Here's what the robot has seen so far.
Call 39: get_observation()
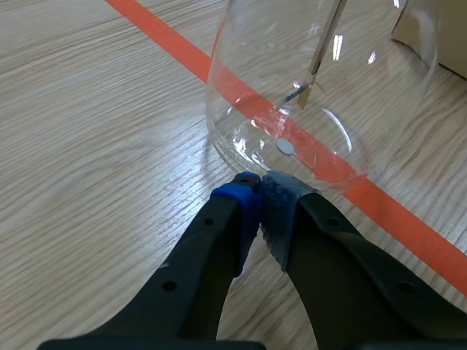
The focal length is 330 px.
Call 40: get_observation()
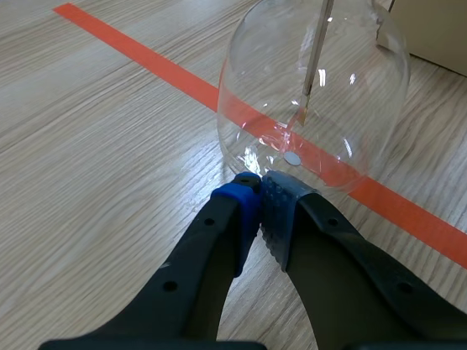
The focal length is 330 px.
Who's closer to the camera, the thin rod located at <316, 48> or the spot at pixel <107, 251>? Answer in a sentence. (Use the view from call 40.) That's the thin rod located at <316, 48>.
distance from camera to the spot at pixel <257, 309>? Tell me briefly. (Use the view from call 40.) Maybe 15.4cm.
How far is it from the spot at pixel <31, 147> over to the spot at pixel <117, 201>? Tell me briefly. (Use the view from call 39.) Just about 5.7cm.
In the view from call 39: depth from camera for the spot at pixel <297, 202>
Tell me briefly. Looks like 10.2cm.
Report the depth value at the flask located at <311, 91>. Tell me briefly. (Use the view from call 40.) About 13.8cm.
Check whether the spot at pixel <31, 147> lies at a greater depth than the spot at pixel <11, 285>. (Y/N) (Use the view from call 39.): Y.
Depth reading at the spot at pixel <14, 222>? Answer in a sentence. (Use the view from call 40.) It's about 18.4cm away.
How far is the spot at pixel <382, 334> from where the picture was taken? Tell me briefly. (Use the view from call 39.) 6.6cm.
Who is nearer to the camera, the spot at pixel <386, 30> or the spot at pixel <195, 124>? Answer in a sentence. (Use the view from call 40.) Pretty sure it's the spot at pixel <386, 30>.
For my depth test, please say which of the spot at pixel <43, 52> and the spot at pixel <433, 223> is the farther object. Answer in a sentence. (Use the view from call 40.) The spot at pixel <43, 52> is more distant.
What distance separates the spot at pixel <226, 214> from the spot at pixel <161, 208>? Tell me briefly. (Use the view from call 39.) Somewhere around 6.5cm.
